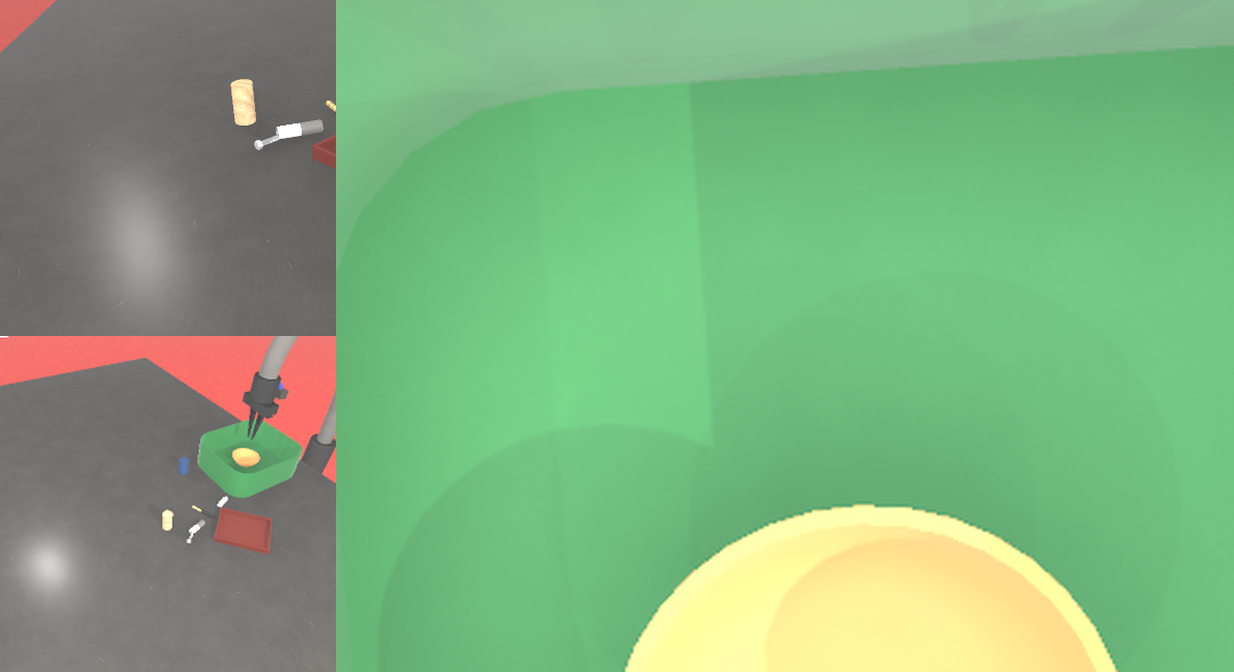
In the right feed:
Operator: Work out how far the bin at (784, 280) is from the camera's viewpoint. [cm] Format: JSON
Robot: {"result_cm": 20.5}
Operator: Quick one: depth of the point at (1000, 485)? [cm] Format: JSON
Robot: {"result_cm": 20.7}
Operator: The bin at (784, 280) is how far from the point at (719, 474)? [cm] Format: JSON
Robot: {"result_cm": 3.9}
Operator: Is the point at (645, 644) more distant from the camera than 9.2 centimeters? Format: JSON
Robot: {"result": true}
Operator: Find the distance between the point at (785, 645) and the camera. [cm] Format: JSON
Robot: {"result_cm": 20.3}
